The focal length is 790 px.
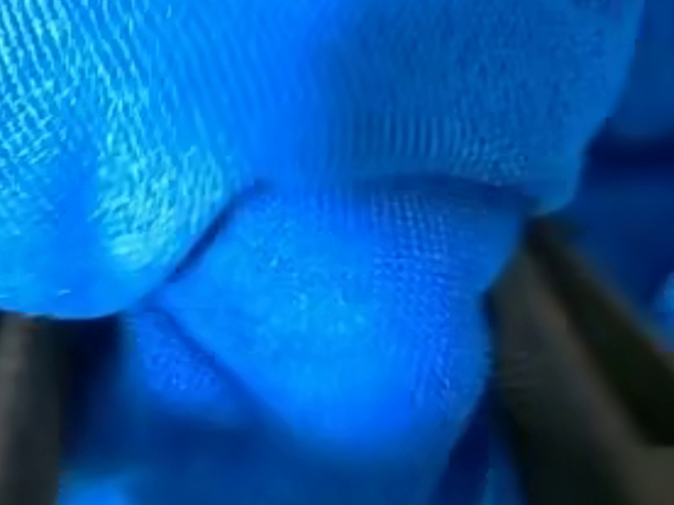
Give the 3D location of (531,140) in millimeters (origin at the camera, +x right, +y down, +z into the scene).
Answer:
(20, -12, 88)

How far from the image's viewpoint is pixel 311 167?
0.079 meters

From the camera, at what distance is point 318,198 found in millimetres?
82

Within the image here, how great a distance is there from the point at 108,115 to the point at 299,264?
25 mm

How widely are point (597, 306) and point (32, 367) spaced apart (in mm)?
65

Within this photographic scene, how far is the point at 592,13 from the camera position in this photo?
87mm

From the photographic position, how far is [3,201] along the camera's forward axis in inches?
2.87

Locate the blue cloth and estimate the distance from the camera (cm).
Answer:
(264, 171), 7.8 cm

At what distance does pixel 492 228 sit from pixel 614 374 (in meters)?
0.021

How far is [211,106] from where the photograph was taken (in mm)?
75

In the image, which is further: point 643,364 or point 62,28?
point 643,364

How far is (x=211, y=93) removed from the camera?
0.074 metres

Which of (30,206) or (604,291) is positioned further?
(604,291)

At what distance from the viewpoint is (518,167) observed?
0.089 meters

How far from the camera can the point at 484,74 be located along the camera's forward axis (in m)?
0.083

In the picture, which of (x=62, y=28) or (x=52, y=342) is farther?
(x=52, y=342)

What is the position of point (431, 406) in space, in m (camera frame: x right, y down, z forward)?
(0.010, 0.017, 0.091)
